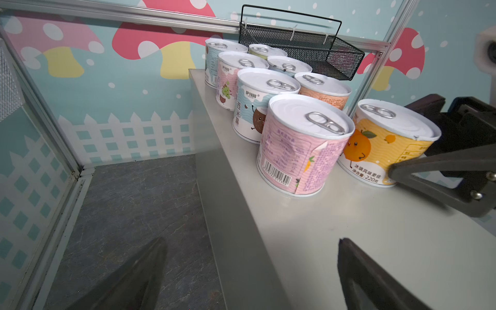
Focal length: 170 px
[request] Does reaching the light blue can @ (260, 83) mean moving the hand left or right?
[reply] right
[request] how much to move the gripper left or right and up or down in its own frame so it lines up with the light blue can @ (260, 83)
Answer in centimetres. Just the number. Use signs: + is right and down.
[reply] (1.3, -6.3)
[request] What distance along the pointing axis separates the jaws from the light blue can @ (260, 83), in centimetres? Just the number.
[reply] 14.1
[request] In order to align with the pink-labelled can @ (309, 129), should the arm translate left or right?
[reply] right
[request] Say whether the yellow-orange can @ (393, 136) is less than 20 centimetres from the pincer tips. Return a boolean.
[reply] true
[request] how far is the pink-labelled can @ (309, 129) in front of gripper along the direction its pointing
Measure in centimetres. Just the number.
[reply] 6.0
